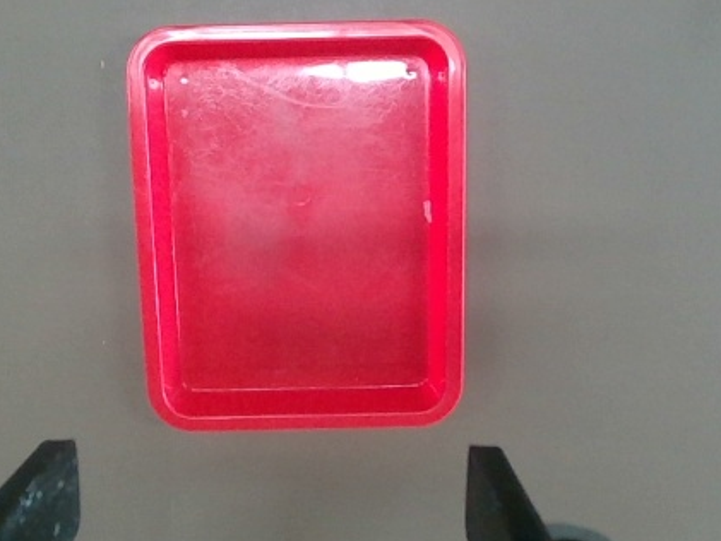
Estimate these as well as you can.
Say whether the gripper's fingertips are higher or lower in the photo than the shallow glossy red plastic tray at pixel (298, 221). lower
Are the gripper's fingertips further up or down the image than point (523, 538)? up
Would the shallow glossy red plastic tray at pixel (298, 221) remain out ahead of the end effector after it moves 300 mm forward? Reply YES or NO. YES
